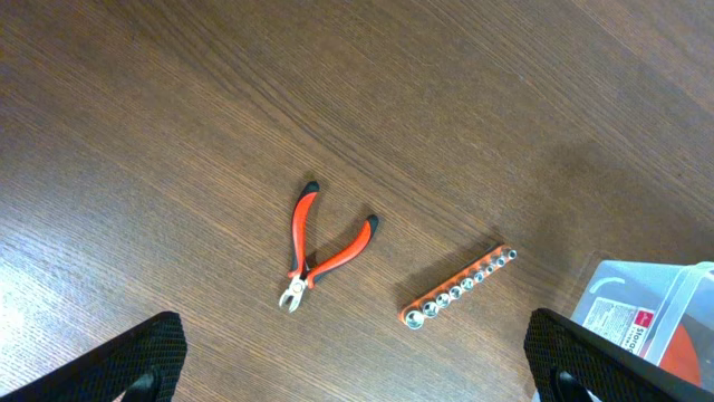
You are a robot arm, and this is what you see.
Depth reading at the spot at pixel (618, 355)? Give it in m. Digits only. 0.067
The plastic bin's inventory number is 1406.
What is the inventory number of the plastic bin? The plastic bin's inventory number is 1406.
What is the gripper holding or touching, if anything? The gripper isn't holding or touching anything.
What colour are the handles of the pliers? The handles are red-orange with black ends.
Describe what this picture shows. A small pair of pliers and an orange rail of metal sockets lie on a brown wood-grain surface, with part of a clear plastic bin at the right and two dark gripper fingers at the lower edges.
